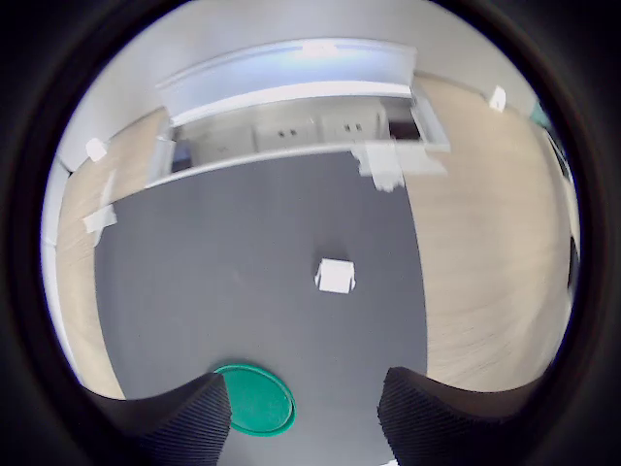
<question>what depth is the surface at (501, 238) at
Use millimetres.</question>
<answer>224</answer>
<question>Would you say the surface at (481, 178) is behind the surface at (367, 363), depth-wise, from the camera's view?</question>
<answer>Yes.</answer>
<question>Check: the surface at (169, 337) nearer than 500 mm to camera?</question>
<answer>Yes.</answer>
<question>how far away is the surface at (310, 268) from the camera in this shot
Use millimetres.</question>
<answer>224</answer>
